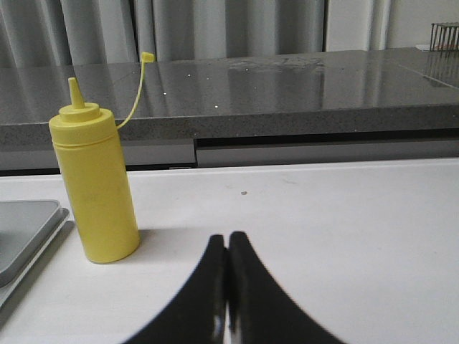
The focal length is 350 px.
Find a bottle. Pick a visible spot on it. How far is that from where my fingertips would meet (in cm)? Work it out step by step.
Where the fingertips would meet: at (236, 260), depth ≈ 11.7 cm
Bottle: at (87, 145), depth ≈ 33.7 cm
Forward = object depth - fingertip depth = 33.7 - 11.7 = 22.0 cm
Right of the fingertips ≈ -13.6 cm
Down from the fingertips ≈ -5.0 cm
Straight-line distance = sqrt(forward^2 + right^2 + down^2) = sqrt(22.0^2 + (-13.6)^2 + (-5.0)^2) = 26.3 cm
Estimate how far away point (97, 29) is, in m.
1.150
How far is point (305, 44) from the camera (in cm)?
114.1
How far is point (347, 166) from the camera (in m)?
0.580
